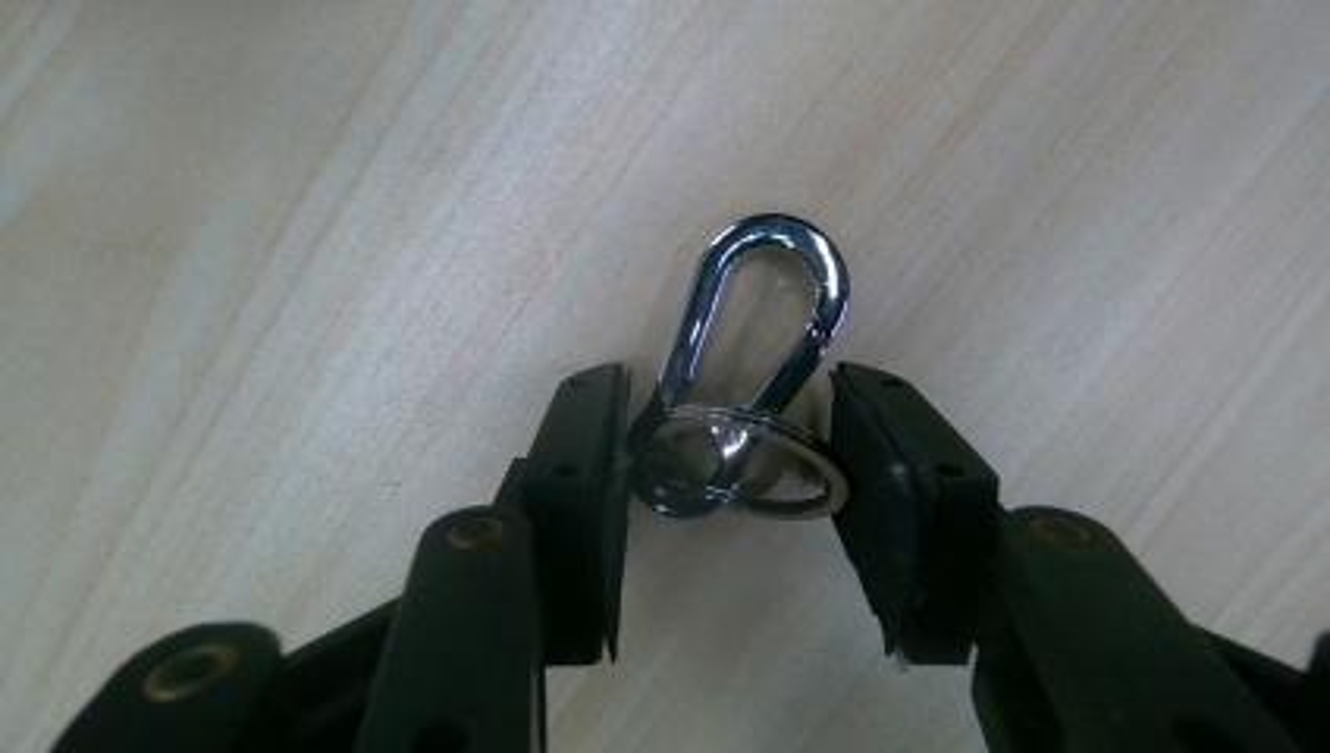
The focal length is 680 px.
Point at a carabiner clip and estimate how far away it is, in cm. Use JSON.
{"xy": [685, 494], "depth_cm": 9.3}
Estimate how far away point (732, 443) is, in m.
0.091
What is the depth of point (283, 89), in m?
0.101
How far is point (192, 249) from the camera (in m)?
0.103
